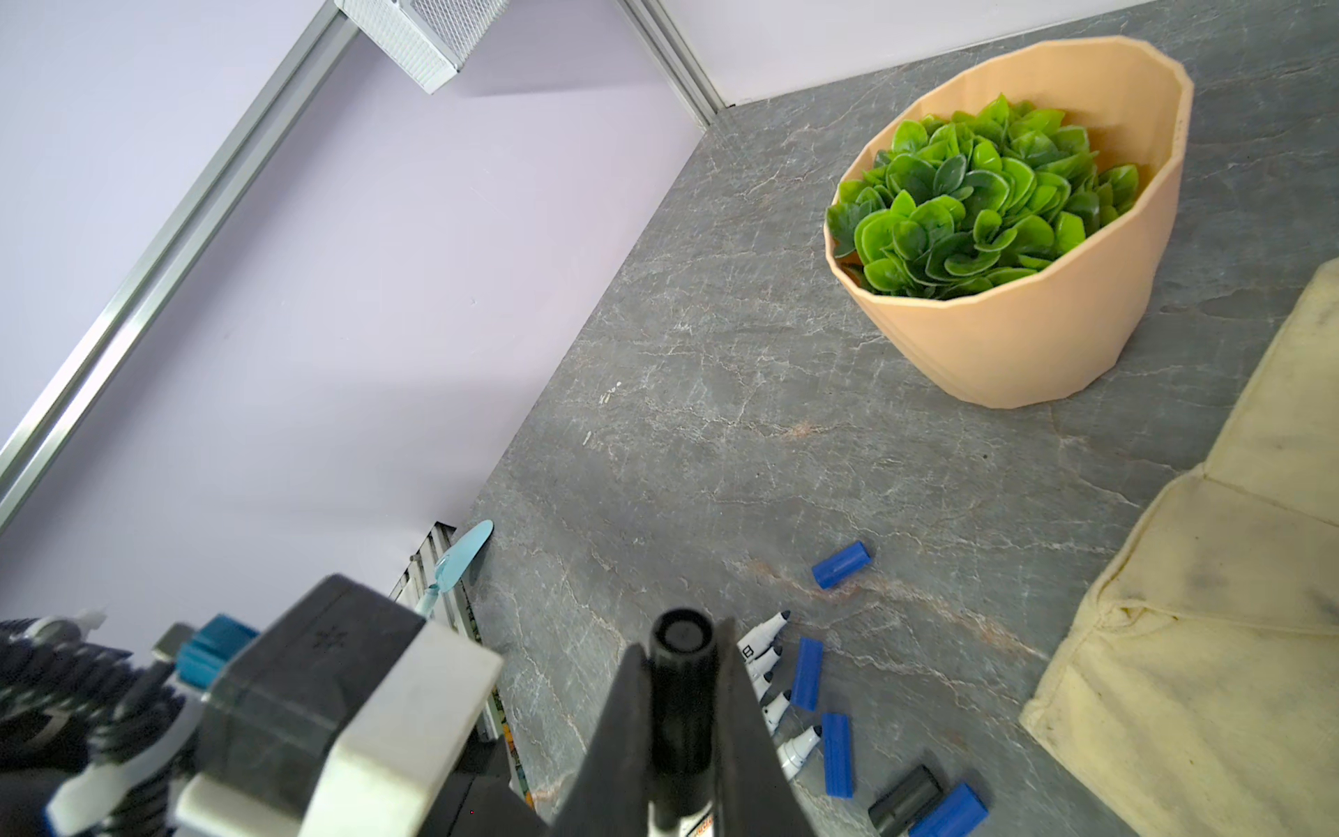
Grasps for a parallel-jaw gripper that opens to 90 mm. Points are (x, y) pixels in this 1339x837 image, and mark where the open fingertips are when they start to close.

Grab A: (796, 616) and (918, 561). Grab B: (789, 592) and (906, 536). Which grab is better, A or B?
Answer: B

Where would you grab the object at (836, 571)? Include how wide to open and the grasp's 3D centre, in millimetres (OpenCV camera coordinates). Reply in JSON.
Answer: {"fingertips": [[833, 542], [858, 596]], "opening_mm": 34, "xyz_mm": [102, 95, 287]}

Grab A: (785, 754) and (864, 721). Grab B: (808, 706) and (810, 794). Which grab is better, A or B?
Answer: A

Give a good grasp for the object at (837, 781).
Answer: [[777, 770], [882, 726]]

